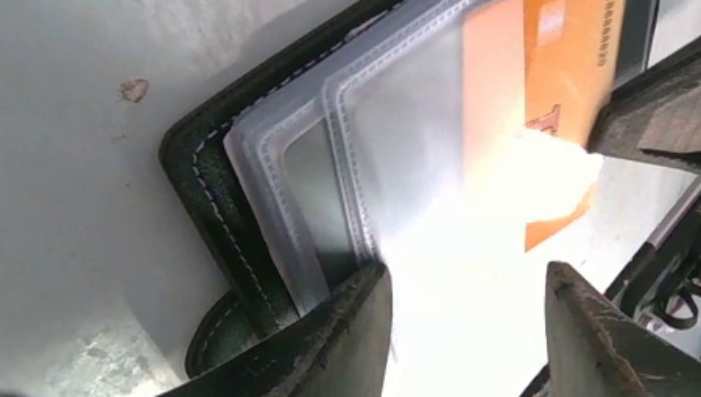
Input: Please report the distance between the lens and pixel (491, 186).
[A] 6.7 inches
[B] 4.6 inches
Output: [A] 6.7 inches
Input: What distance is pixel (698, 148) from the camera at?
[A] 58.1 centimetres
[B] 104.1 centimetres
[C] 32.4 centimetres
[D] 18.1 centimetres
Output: [D] 18.1 centimetres
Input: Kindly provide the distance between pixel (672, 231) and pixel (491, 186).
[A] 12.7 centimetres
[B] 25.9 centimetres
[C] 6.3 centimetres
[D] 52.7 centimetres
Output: [B] 25.9 centimetres
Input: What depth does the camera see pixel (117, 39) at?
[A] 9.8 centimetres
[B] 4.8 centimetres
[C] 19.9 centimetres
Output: [A] 9.8 centimetres
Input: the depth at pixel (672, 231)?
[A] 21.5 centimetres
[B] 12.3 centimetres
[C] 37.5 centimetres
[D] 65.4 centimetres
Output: [C] 37.5 centimetres
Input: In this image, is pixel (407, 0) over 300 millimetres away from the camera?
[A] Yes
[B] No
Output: [B] No
